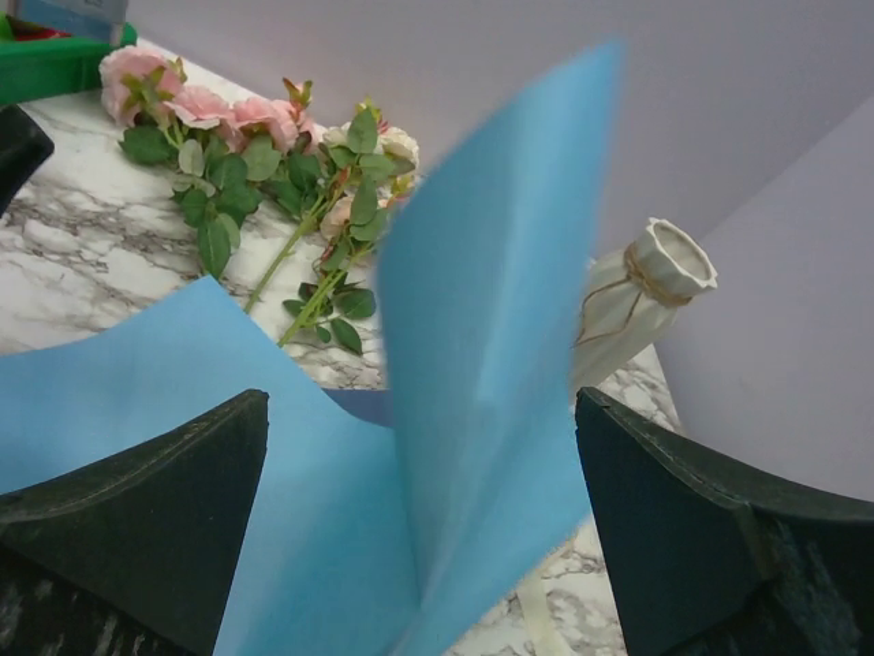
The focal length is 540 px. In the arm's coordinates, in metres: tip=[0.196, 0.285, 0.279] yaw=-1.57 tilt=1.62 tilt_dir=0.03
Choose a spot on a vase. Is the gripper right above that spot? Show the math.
Vase: at (638, 287)
Going straight down, the gripper lands at: (228, 635)
Offset right in the picture ~ 0.207 m
Offset up in the picture ~ 0.212 m
Picture right, in the arm's axes = (cos(yaw), sin(yaw)) = (cos(-1.57), sin(-1.57)) = (0.001, -1.000)
Picture up, in the arm's axes = (-sin(yaw), cos(yaw)) = (1.000, 0.001)
Move = offset right * picture right + offset up * picture up = 0.207 * (0.001, -1.000) + 0.212 * (1.000, 0.001) = (0.212, -0.207) m
New position = tip + move = (0.196, 0.285) + (0.212, -0.207) = (0.408, 0.078) m
Length of the move = sqrt(0.212**2 + (-0.207)**2) = 0.296 m
Lined up (within 0.02 m)? 0.296 >= 0.02, so no
